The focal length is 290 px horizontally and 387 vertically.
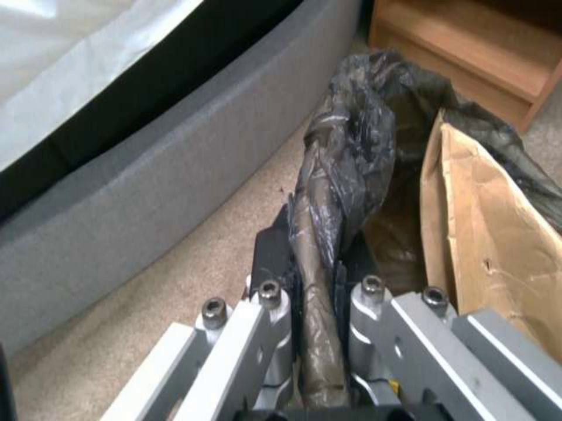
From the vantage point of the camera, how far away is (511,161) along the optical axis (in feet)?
0.52

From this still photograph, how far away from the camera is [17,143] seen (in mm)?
294

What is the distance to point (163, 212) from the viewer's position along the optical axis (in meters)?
0.49

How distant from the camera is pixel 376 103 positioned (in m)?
0.14

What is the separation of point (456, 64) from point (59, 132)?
76.7 centimetres

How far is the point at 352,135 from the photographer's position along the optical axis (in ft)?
0.44

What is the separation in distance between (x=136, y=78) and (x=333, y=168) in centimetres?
36.0

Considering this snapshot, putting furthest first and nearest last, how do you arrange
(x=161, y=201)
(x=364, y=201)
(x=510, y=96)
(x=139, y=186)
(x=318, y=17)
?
(x=510, y=96)
(x=318, y=17)
(x=161, y=201)
(x=139, y=186)
(x=364, y=201)

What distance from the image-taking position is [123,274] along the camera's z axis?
0.51 metres

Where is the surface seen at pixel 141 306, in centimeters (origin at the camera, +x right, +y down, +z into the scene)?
(-24.7, 12.5, 51.2)

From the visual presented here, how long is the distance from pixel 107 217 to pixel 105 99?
13.2cm

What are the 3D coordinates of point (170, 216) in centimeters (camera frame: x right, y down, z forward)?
(-19.3, 0.3, 50.7)

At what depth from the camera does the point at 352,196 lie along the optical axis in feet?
0.40

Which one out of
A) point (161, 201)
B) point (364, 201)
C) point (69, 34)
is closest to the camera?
point (364, 201)

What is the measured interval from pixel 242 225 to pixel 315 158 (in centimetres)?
45.5

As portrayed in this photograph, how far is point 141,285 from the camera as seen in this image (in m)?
0.53

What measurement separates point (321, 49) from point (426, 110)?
1.598 ft

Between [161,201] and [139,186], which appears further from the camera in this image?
[161,201]

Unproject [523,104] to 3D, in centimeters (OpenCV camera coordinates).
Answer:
(51.3, -17.3, 58.7)

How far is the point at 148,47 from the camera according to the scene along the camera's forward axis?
335 millimetres

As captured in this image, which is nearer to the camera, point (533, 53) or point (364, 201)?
point (364, 201)

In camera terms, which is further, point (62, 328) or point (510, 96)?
point (510, 96)

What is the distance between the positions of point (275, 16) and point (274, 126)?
0.15 meters
